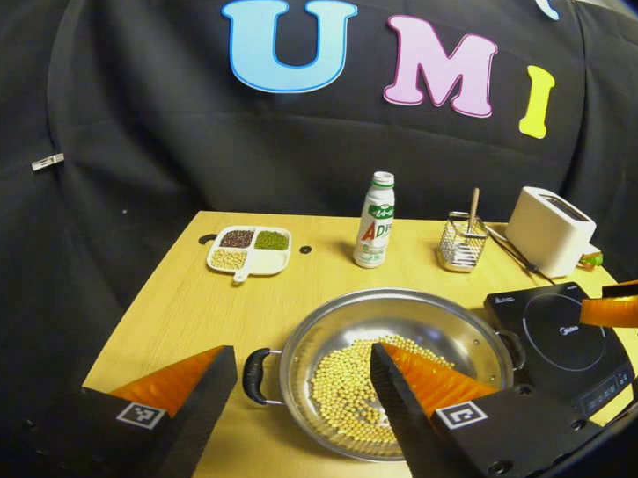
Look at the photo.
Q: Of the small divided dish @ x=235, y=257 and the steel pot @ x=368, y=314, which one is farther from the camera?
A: The small divided dish.
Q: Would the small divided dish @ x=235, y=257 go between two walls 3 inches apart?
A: Nope.
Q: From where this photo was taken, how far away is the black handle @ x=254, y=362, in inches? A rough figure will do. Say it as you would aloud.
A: Ten inches.
